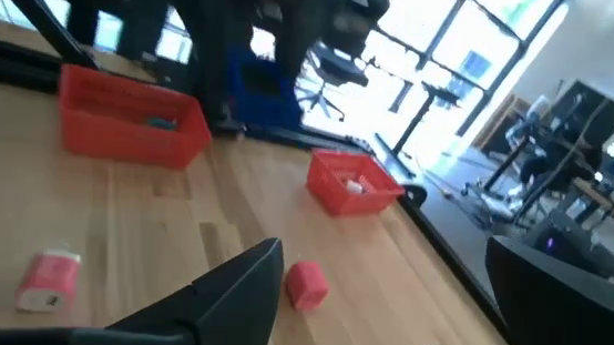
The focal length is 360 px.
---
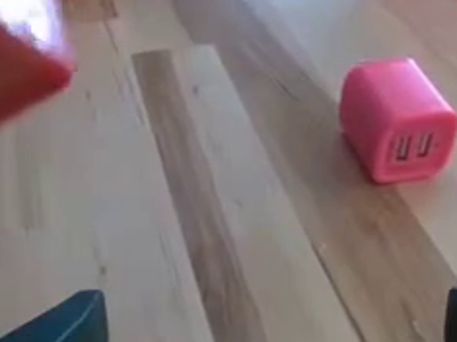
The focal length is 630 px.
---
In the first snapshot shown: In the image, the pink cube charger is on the left.
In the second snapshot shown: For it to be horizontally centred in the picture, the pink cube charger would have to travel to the left.
